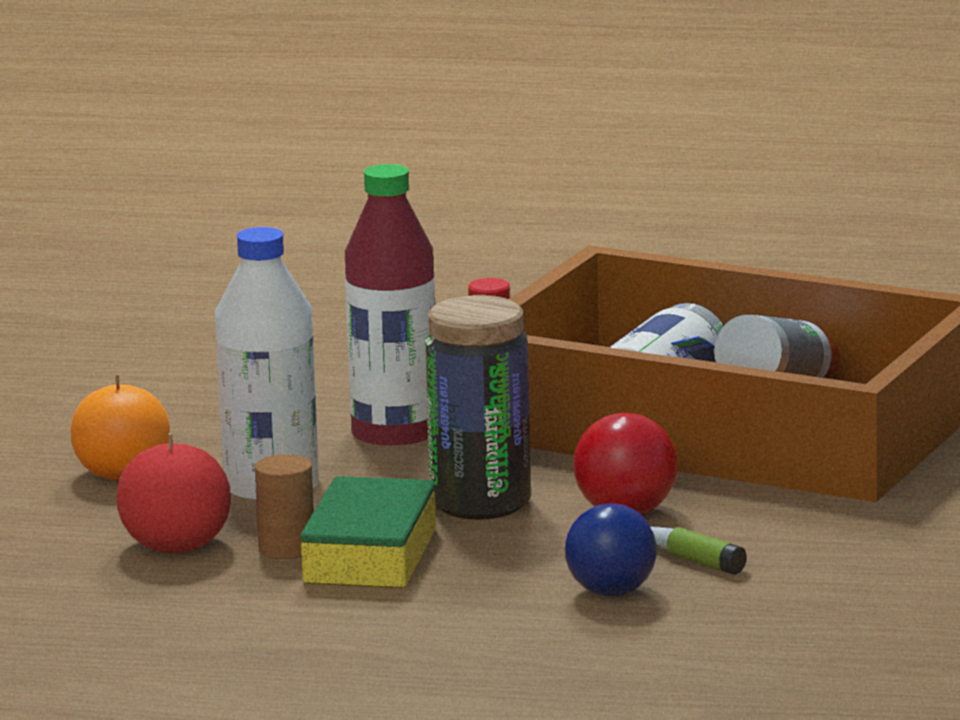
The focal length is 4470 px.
If I'm looking through this camera, how far away is the bottle seen at (388, 313)?
(A) 6.31m
(B) 2.97m
=> (B) 2.97m
the depth at the marker seen at (702, 549)?
(A) 2.78m
(B) 28.82m
(C) 6.06m
(D) 13.21m
=> (A) 2.78m
Which is at a greater distance from the camera, the spot at (382, 443) or the spot at (551, 171)?
(A) the spot at (551, 171)
(B) the spot at (382, 443)
=> (A) the spot at (551, 171)
I need the actual distance from the bottle seen at (388, 313) to the spot at (842, 493), not the on-screen one.
(A) 0.19m
(B) 0.56m
(C) 0.33m
=> (C) 0.33m
Tell me the distance from the viewpoint to the cylinder seen at (283, 504).
(A) 2.80m
(B) 4.21m
(C) 6.33m
(D) 1.86m
=> (A) 2.80m
What's the depth to the spot at (609, 437)?
(A) 2.84m
(B) 4.50m
=> (A) 2.84m
Please tell me the depth of the spot at (842, 493) as seen from the camera.
(A) 1.37m
(B) 2.89m
=> (B) 2.89m
